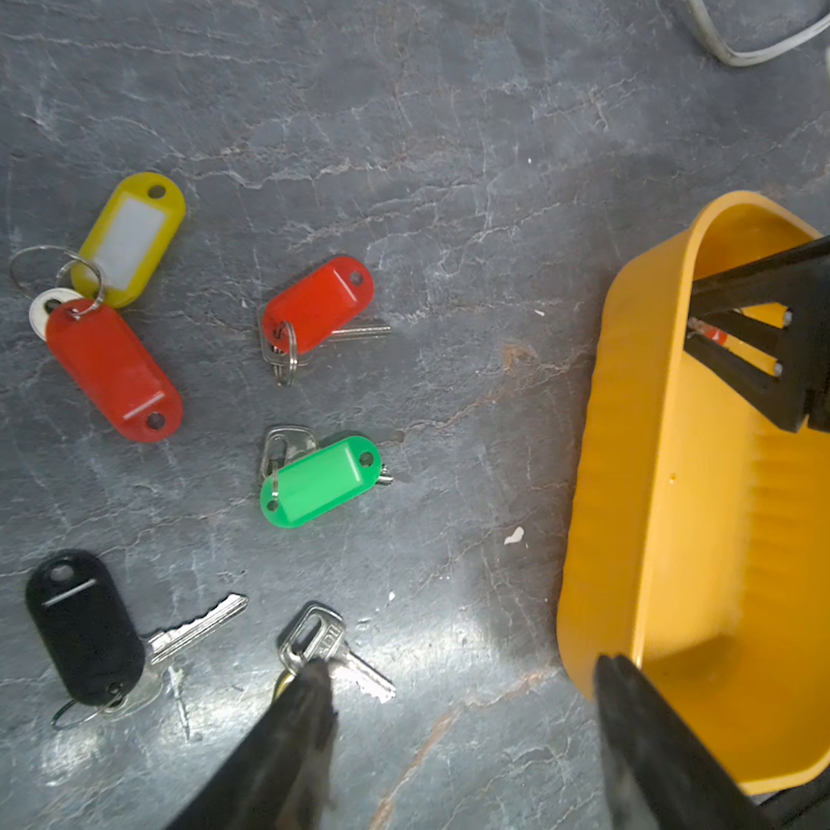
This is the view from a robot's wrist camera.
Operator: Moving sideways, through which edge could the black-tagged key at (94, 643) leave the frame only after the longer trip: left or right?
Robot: right
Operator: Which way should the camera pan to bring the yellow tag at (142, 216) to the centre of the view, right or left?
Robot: left
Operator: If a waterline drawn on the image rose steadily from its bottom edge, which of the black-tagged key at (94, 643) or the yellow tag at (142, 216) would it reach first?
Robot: the black-tagged key
